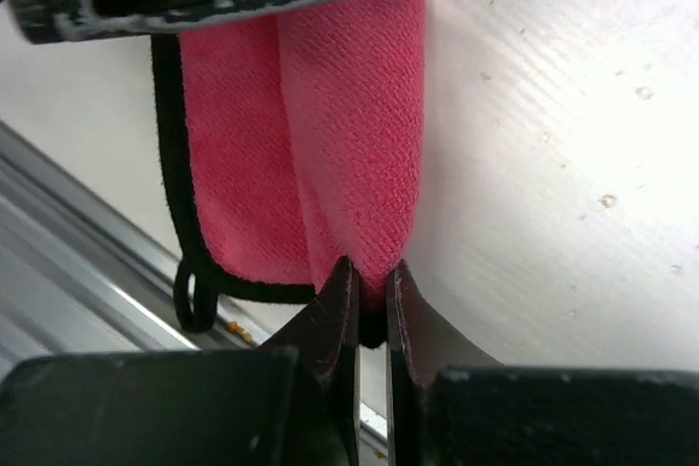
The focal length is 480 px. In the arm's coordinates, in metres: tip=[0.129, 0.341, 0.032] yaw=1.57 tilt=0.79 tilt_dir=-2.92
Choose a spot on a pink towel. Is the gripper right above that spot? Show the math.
Pink towel: at (305, 97)
Where the gripper would land: (389, 255)
Offset right in the picture ~ -0.018 m
Offset up in the picture ~ 0.052 m
Picture right, in the arm's axes = (cos(yaw), sin(yaw)) = (cos(1.57), sin(1.57)) = (0.001, 1.000)
Picture up, in the arm's axes = (-sin(yaw), cos(yaw)) = (-1.000, 0.001)
Move = offset right * picture right + offset up * picture up = -0.018 * (0.001, 1.000) + 0.052 * (-1.000, 0.001) = (-0.052, -0.018) m
New position = tip + move = (0.129, 0.341) + (-0.052, -0.018) = (0.077, 0.323) m
Distance to move = sqrt((-0.052)**2 + (-0.018)**2) = 0.055 m
Lined up (within 0.02 m)? 0.055 >= 0.02, so no
